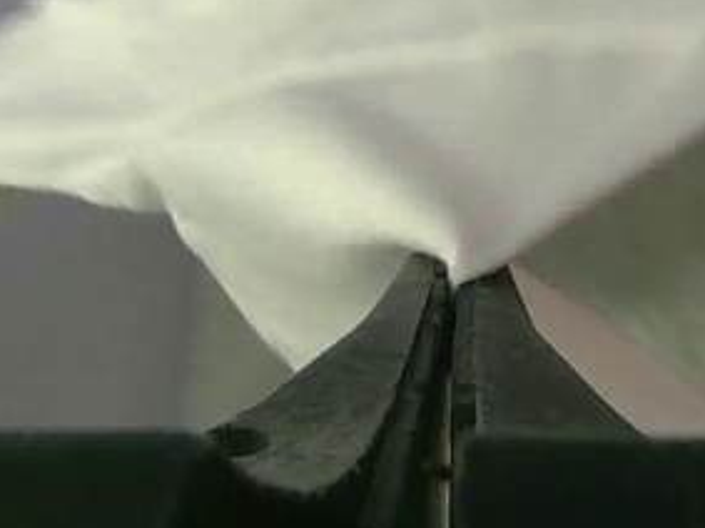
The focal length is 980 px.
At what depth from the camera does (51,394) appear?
2.909ft

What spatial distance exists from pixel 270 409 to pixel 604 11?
162 mm

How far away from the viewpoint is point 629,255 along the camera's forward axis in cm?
43.0

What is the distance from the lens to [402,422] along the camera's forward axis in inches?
3.39

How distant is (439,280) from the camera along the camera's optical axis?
12.5cm

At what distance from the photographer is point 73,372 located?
0.90 meters

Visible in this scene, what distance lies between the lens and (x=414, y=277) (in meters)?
0.13

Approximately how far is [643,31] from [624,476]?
19.6 cm

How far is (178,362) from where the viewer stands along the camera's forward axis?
0.89m

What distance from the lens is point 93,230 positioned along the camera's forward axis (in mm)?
906

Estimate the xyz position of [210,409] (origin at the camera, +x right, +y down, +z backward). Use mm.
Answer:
(-109, 113, -821)

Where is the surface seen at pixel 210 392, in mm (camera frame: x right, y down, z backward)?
(-110, 100, -826)

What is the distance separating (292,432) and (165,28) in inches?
11.76

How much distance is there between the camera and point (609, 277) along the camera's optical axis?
44.1 cm

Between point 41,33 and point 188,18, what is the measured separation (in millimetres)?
78

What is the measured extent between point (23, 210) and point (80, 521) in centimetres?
88.7

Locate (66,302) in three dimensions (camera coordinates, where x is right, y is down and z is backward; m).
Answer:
(-0.242, 0.030, -0.893)
